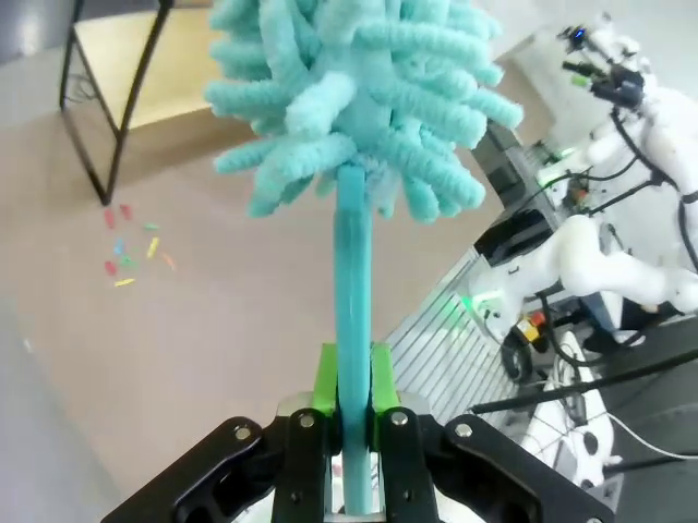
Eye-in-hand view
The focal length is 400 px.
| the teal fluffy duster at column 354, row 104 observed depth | 8.7 centimeters |
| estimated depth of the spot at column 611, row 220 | 260.3 centimeters |
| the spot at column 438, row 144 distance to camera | 9.7 centimeters |
